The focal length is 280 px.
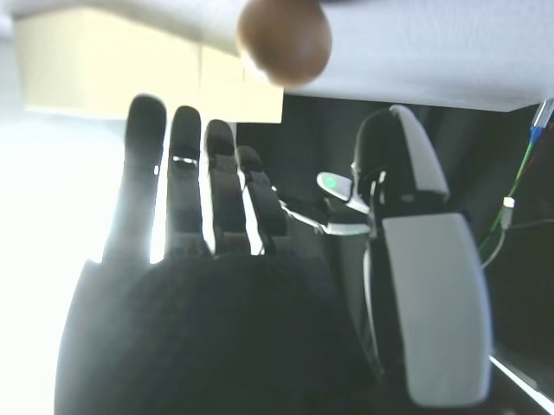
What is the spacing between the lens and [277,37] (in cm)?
10.8

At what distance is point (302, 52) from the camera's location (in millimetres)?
114

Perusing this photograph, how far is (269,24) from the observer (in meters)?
0.11

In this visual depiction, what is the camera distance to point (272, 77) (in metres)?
0.12

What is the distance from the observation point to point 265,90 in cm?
31.9
